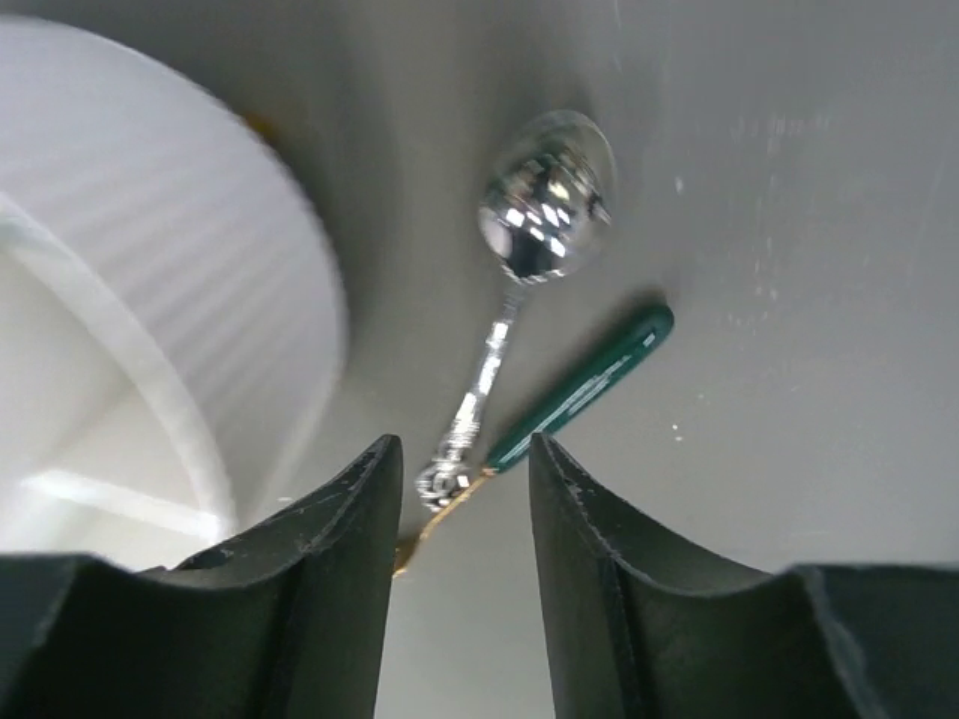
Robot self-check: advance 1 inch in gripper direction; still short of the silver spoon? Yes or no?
yes
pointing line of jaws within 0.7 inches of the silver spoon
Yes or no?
no
